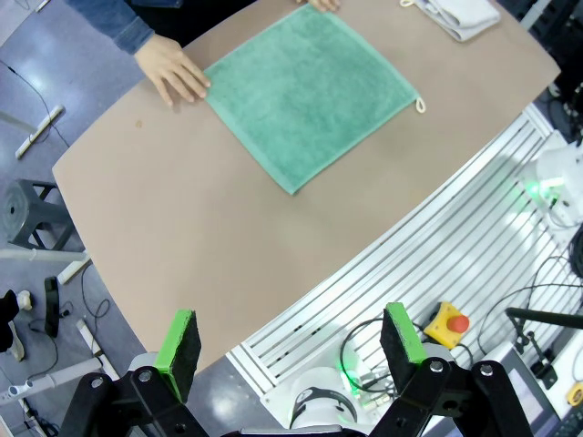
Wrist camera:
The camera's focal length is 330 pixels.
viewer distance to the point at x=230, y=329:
22.9 inches
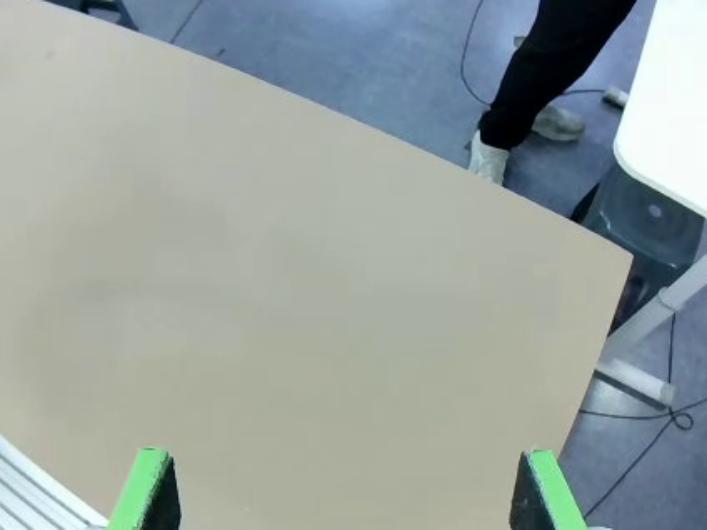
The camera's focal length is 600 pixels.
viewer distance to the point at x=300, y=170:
30.8 inches
